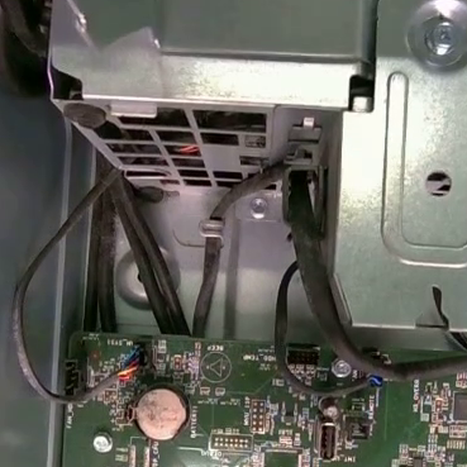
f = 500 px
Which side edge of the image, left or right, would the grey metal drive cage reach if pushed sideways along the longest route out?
left

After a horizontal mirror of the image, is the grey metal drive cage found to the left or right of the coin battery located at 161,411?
left

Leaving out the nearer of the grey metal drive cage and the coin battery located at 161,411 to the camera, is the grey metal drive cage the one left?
no

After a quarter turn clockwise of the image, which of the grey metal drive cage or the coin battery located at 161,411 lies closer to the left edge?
the coin battery

